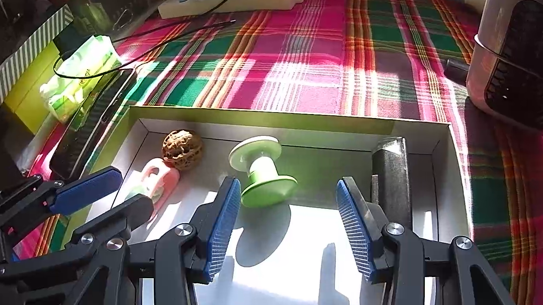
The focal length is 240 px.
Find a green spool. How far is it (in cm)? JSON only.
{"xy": [256, 155], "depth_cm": 14.1}
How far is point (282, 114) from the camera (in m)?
0.15
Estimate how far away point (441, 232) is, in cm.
11.3
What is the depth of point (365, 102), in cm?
19.0
